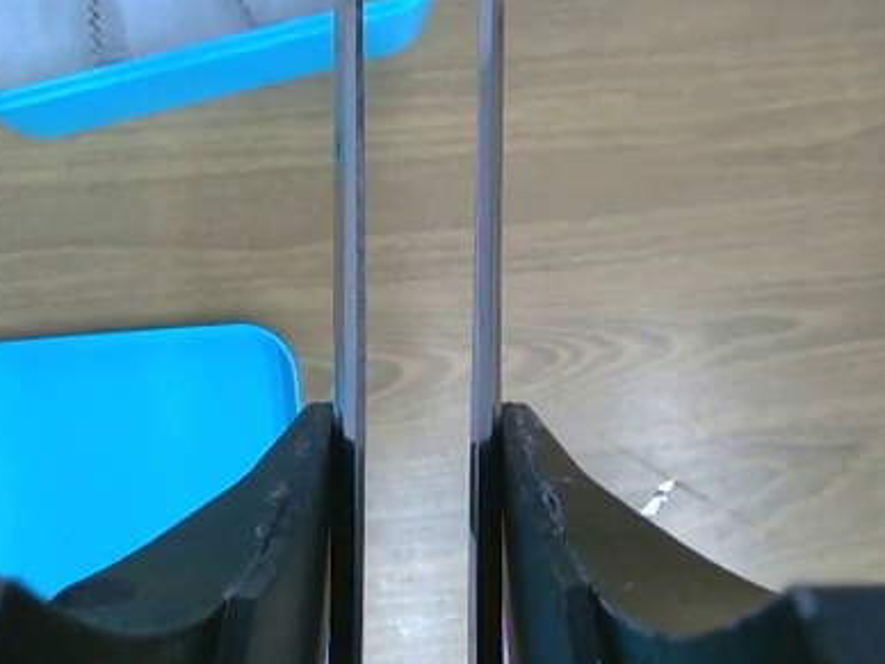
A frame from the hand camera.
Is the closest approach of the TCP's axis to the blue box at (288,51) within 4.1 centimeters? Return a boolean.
False

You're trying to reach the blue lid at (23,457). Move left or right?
Left.

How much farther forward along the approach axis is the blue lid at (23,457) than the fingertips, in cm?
10.3 centimeters.

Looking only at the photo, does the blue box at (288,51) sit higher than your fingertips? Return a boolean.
True.

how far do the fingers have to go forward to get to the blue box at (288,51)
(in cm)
20.9 centimeters.

